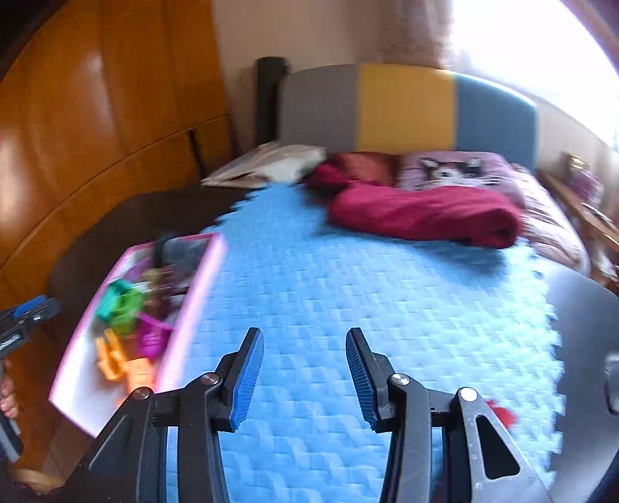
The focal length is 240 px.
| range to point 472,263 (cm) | 27 |
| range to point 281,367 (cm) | 20 |
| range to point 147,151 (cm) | 84 |
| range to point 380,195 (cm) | 35 |
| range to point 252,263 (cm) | 31 |
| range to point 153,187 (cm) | 93 |
